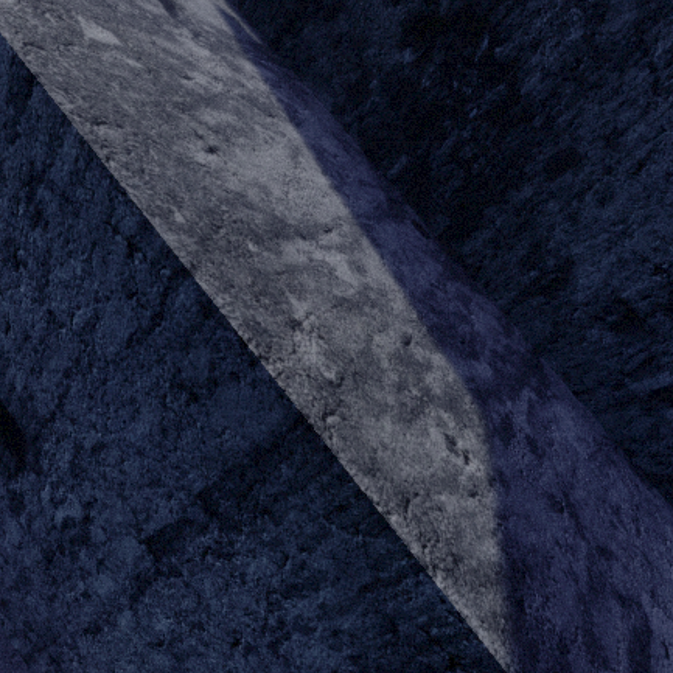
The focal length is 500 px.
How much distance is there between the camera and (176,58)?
2.75 metres

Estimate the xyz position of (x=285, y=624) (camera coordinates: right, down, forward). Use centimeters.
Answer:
(-20, 113, 189)

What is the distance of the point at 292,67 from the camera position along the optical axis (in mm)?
4030

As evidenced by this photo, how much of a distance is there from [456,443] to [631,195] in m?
2.09

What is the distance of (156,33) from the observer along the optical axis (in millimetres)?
2790

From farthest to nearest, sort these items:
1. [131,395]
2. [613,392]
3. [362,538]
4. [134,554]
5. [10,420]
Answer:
[613,392] > [10,420] > [134,554] > [131,395] > [362,538]

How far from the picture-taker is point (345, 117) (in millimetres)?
3894

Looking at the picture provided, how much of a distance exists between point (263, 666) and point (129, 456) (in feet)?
3.47

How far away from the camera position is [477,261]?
3625 millimetres

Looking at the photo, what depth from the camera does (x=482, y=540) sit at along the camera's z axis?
1768 mm

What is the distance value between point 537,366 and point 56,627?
11.4 feet

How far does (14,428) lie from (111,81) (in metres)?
1.75

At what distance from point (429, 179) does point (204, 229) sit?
2.23 m

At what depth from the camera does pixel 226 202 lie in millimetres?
2137

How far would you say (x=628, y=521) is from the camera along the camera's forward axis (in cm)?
270

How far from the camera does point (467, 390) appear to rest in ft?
8.04

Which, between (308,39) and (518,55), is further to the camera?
(308,39)

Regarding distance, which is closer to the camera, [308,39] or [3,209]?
[3,209]

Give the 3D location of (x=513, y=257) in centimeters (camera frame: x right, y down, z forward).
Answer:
(124, -54, 349)

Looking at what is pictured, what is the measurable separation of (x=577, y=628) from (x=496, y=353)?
159 centimetres

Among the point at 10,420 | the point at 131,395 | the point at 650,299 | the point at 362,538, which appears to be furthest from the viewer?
the point at 650,299

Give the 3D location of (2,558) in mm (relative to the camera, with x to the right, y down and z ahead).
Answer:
(-2114, 1416, 3102)

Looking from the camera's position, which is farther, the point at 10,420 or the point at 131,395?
the point at 10,420
